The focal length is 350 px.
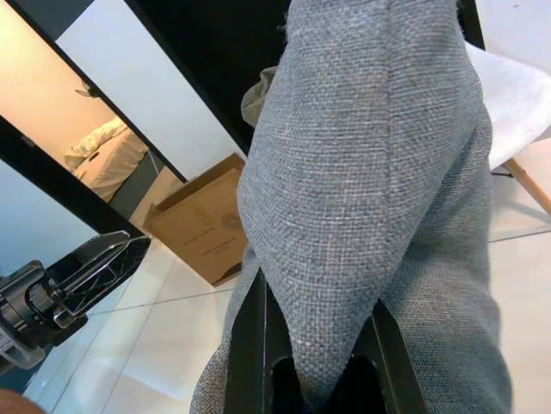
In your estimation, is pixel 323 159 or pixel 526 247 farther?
pixel 526 247

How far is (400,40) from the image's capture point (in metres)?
0.06

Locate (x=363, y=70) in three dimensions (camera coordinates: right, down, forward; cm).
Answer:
(1.6, -2.3, 6.1)

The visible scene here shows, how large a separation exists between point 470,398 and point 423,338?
17 mm

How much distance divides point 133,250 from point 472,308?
0.24 meters

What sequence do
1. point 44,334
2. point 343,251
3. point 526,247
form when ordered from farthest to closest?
point 526,247
point 44,334
point 343,251

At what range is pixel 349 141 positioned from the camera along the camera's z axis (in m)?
0.06

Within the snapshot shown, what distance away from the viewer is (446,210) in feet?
0.36

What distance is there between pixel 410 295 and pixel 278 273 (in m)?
0.06

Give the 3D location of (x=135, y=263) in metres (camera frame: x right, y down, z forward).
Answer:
(-0.108, 0.049, 0.277)

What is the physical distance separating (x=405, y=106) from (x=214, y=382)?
0.248ft

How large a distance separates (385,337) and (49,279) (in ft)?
0.89

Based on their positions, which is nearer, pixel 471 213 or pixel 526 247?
pixel 471 213

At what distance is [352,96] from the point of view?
0.202 feet

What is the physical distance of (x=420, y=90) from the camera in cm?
6.2

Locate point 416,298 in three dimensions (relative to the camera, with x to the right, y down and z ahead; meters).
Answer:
(0.043, 0.029, 0.104)

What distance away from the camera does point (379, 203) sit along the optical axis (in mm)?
60

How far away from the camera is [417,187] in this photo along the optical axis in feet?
0.20

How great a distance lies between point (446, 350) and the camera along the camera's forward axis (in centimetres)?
9.4

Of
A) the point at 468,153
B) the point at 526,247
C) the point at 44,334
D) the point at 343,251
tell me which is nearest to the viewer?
the point at 343,251

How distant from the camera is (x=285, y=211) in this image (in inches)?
2.59

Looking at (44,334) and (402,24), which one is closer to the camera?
(402,24)
